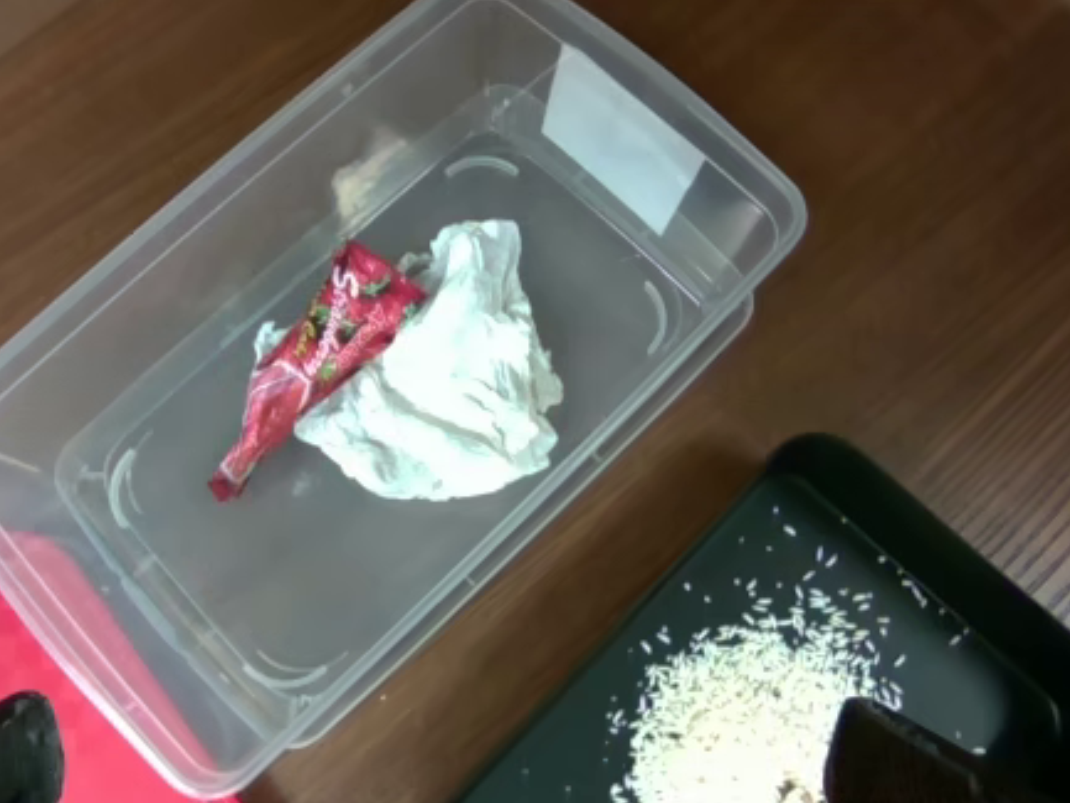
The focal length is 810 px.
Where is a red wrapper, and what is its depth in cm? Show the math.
Pixel: (364, 302)
Opposite edges: (214, 493), (388, 265)
Size in the image = sqrt((388 - 214)^2 + (493 - 265)^2) = 287 px
Physical size ≈ 13.6 cm
Depth = focal length * physical size / size in the image = 810 * 13.6 / 287 = 38.4 cm
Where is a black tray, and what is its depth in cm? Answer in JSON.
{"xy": [1019, 693], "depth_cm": 36.1}
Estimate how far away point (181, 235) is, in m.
0.33
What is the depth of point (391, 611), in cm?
37.8
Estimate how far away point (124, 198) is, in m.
0.45
